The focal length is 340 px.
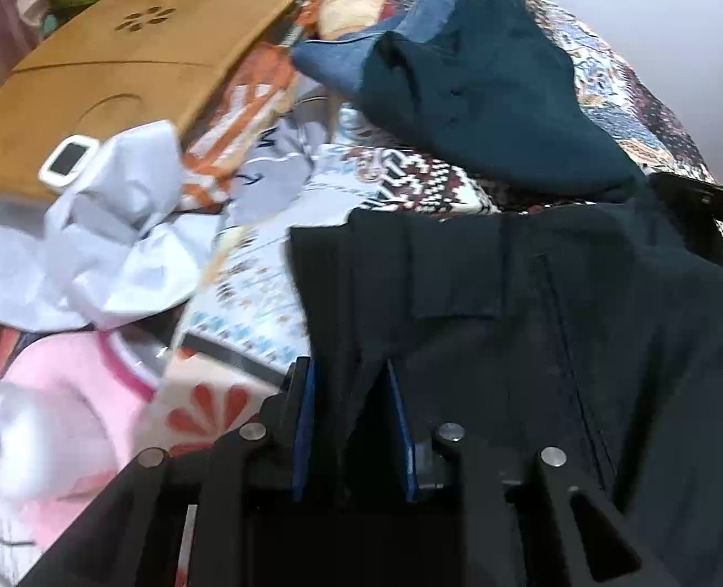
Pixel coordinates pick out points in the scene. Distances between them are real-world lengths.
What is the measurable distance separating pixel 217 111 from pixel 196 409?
0.863 ft

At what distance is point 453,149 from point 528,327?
0.429ft

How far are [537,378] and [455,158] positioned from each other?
14.6cm

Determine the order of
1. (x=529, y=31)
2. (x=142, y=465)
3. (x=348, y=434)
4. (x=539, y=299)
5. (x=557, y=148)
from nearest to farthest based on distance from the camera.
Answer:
1. (x=142, y=465)
2. (x=348, y=434)
3. (x=539, y=299)
4. (x=557, y=148)
5. (x=529, y=31)

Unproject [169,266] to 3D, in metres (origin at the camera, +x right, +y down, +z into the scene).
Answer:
(-0.117, -0.016, 0.184)

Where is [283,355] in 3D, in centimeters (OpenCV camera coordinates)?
(-2.8, 2.2, 11.7)

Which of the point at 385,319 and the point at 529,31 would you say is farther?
the point at 529,31

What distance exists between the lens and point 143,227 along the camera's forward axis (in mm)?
179

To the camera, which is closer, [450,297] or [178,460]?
[178,460]

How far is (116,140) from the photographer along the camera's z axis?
142 mm

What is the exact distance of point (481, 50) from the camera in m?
0.23

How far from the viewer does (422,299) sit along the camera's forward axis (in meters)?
0.11

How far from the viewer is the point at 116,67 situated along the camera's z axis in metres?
0.20

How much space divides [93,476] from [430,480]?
7.82 inches

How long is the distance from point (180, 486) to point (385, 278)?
87 millimetres

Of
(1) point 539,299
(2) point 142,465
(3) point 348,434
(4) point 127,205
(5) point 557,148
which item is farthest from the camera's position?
(5) point 557,148

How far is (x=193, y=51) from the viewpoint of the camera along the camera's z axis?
0.23 meters

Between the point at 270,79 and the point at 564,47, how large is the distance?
19.54 inches

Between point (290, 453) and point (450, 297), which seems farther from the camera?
point (450, 297)

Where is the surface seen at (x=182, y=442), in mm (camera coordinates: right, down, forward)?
(-60, 51, 95)

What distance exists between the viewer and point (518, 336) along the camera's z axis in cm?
11.4

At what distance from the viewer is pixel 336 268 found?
115 mm

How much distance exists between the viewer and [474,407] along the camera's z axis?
0.339 feet
